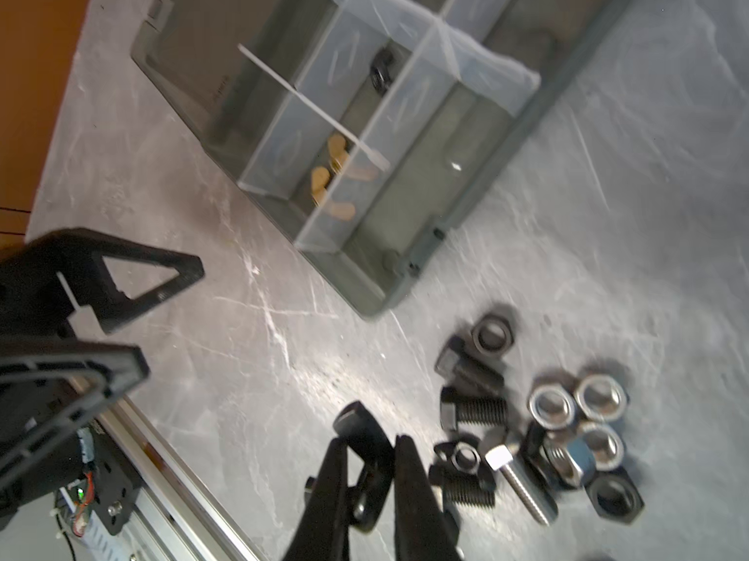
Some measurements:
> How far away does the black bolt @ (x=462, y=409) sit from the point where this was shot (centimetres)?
About 20.2 cm.
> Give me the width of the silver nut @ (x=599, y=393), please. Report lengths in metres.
Around 0.024 m across.
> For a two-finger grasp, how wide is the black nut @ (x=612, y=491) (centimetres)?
Somewhere near 2.4 cm.
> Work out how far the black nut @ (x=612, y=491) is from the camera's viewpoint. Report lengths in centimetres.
It's about 17.8 cm away.
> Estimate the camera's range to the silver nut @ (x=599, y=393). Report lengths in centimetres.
Maybe 18.4 cm.
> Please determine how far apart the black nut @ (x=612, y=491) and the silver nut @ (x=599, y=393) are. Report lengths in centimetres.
About 4.8 cm, straight-line.
